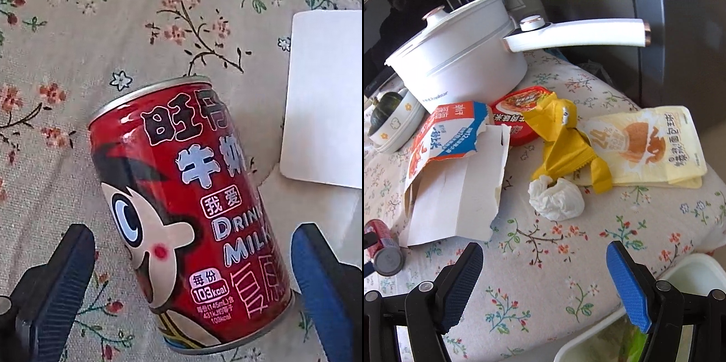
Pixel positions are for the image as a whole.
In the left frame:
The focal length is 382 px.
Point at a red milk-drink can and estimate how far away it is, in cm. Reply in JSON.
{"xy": [195, 211], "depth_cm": 11.1}
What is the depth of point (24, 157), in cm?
13.5
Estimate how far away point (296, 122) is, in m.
0.198
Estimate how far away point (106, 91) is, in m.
0.158
